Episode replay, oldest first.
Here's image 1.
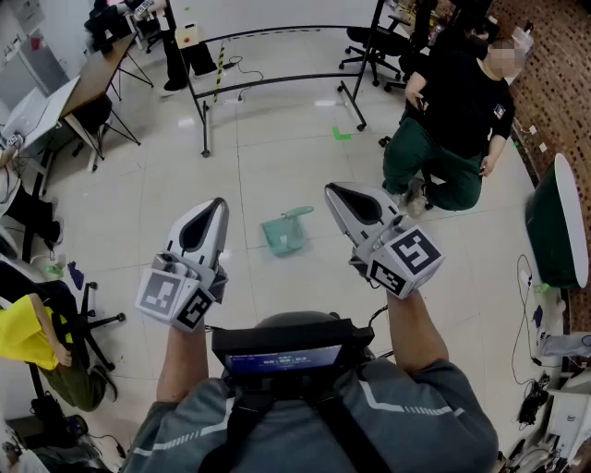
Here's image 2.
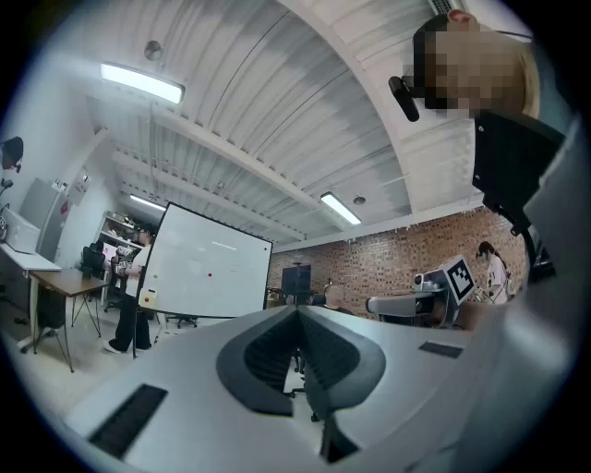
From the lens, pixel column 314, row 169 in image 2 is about 249 centimeters away.
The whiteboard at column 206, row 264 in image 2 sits 129 centimeters from the camera.
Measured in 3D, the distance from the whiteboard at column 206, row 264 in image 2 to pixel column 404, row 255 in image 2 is 389 centimeters.
